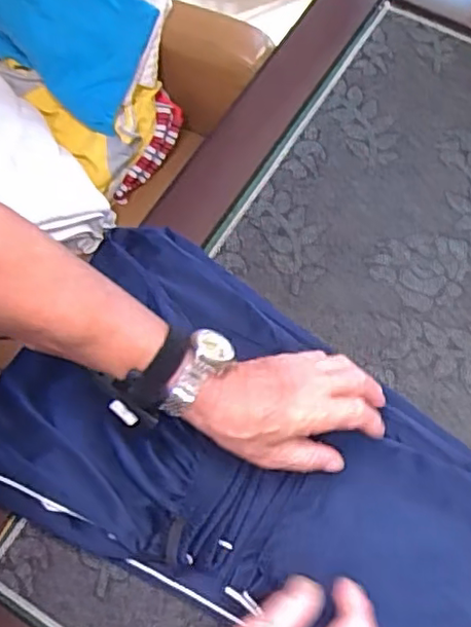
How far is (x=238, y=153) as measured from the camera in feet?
3.561

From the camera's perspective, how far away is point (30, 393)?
63.3 centimetres

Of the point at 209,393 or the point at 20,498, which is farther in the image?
the point at 20,498

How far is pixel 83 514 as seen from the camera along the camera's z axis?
57.9 centimetres

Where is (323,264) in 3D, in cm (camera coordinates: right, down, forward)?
(9.4, -5.2, 68.8)

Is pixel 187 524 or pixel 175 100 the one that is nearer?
pixel 187 524

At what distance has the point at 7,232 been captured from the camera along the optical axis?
45.5 cm

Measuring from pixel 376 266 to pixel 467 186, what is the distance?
14.6cm

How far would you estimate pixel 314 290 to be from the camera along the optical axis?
26.58 inches

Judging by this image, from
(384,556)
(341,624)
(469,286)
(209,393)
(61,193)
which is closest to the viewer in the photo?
(341,624)

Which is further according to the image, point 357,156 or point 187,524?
point 357,156

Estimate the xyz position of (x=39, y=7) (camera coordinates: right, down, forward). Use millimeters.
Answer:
(-276, -434, 933)

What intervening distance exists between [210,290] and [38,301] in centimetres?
23.0

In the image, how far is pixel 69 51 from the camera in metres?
0.952

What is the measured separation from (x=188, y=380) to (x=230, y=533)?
0.542ft

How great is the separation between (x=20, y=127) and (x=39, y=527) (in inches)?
24.97

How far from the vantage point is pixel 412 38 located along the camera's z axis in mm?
787

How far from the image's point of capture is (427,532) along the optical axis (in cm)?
56.7

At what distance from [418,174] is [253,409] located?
364mm

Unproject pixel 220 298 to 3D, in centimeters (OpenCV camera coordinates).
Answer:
(-1.4, -1.6, 66.2)

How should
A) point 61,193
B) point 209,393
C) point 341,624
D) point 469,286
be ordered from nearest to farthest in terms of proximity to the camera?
point 341,624, point 209,393, point 469,286, point 61,193

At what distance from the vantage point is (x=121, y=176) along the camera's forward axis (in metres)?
1.025

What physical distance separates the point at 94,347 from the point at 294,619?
0.800ft
